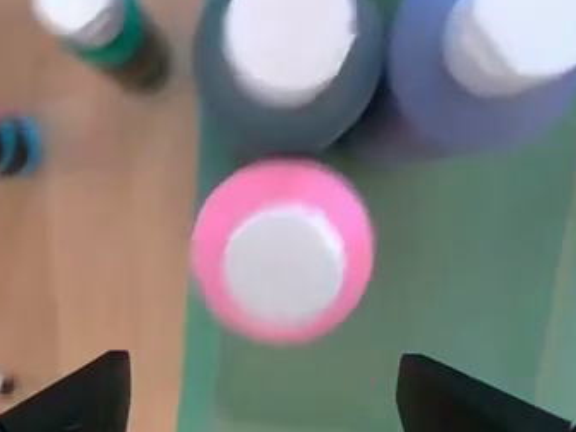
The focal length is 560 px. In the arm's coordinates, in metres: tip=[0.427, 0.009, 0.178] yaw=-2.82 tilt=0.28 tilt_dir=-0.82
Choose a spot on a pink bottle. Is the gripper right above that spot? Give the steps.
Pink bottle: at (283, 230)
Going straight down, the gripper lands at: (265, 350)
Gap right in the picture ≈ 0.004 m
Gap up in the picture ≈ 0.028 m
Picture right, in the arm's axes = (cos(yaw), sin(yaw)) = (cos(-2.82), sin(-2.82)) = (-0.949, -0.316)
Picture up, in the arm's axes = (-sin(yaw), cos(yaw)) = (0.316, -0.949)
Move = gap right × picture right + gap up × picture up = 0.004 × (-0.949, -0.316) + 0.028 × (0.316, -0.949) = (0.005, -0.028) m
Goal = tip + move = (0.427, 0.009) + (0.005, -0.028) = (0.432, -0.019) m
Distance to move = √(0.005² + (-0.028)²) = 0.028 m
Lined up (within 0.02 m)? 0.028 ≥ 0.02, so no
